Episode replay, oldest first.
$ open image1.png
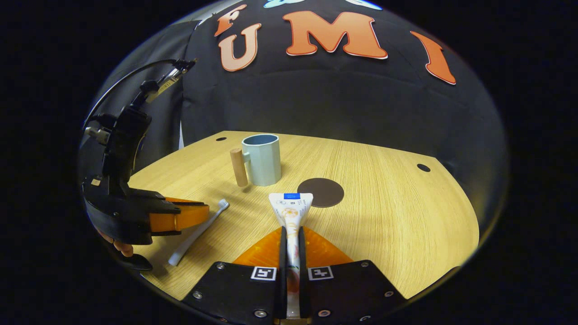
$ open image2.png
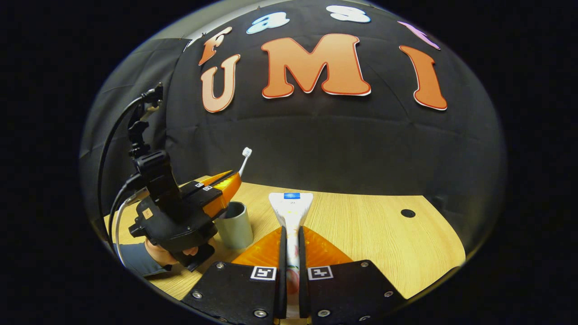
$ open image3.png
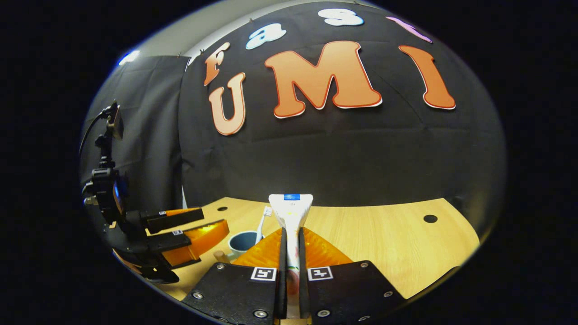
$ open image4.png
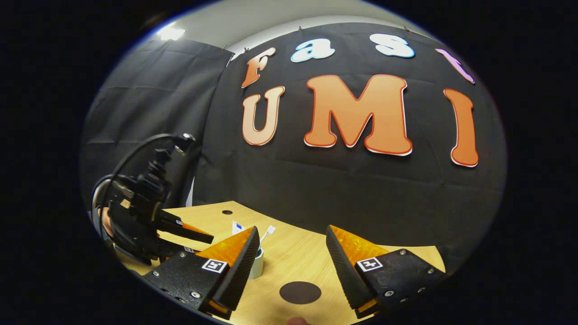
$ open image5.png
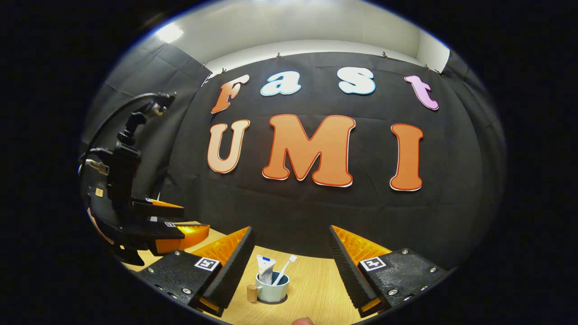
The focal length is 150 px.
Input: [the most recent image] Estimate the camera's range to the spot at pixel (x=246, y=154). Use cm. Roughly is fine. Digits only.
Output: 63
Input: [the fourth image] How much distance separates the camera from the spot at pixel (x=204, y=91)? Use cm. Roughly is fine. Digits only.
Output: 76
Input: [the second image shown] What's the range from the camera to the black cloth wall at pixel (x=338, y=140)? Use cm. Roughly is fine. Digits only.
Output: 42
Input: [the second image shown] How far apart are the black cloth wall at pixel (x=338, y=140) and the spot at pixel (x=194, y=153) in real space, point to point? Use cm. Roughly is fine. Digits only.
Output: 73
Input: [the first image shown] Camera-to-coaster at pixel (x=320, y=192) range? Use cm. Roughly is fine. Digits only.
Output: 26
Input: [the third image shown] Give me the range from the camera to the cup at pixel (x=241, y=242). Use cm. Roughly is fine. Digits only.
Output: 24
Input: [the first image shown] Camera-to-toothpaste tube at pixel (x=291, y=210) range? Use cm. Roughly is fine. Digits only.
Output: 15
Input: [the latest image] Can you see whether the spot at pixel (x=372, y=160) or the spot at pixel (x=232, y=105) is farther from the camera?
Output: spot at pixel (x=232, y=105)
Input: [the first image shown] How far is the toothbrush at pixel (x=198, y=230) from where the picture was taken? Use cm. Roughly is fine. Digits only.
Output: 17
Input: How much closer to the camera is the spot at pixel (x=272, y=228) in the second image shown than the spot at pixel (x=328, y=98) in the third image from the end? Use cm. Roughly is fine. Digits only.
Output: 7
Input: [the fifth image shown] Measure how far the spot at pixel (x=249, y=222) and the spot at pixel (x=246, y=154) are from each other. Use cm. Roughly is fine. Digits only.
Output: 35
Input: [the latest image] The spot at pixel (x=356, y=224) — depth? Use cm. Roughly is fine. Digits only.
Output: 45
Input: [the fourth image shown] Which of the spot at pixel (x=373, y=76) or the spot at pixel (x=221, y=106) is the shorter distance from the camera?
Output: spot at pixel (x=373, y=76)
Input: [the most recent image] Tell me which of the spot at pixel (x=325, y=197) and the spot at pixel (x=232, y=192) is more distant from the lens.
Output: spot at pixel (x=232, y=192)
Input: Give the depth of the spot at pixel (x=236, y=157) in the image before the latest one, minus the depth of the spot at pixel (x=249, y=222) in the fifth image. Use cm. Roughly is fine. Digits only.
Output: 17
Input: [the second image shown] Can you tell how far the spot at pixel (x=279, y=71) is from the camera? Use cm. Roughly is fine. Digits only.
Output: 39
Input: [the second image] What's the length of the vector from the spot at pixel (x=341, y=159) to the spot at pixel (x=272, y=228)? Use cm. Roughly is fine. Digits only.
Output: 31
